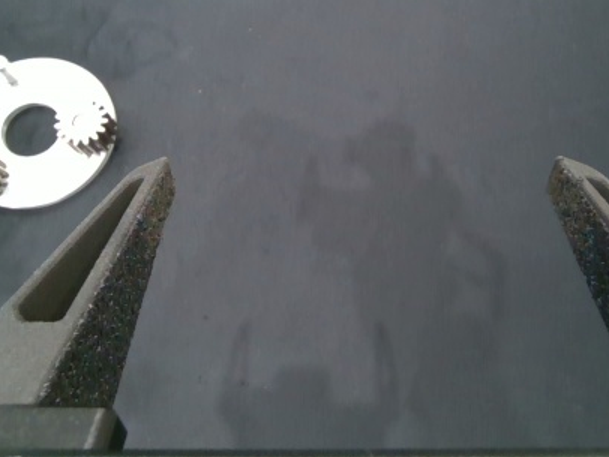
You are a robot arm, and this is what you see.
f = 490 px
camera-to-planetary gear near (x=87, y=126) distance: 0.393 metres.
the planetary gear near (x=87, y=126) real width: 0.046 metres.
